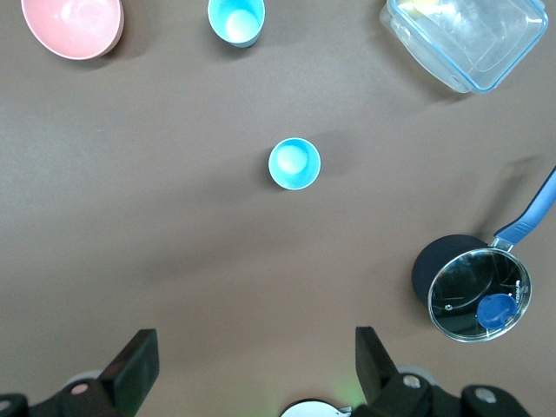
measured depth of the surface at [390, 399]: 97 millimeters.
camera-to-surface at [364, 248] distance: 617 millimeters.
measured depth of the surface at [91, 398]: 98 millimeters.
distance the surface at [91, 398] to the surface at [45, 72]: 613 millimeters.
nearest to cam (the surface at [21, 288]|the surface at [146, 336]): The surface at [146, 336].
point-to-point distance the surface at [38, 307]–the surface at [21, 288]: 48 millimeters.
the surface at [38, 307]-the surface at [45, 72] closer to camera: The surface at [45, 72].
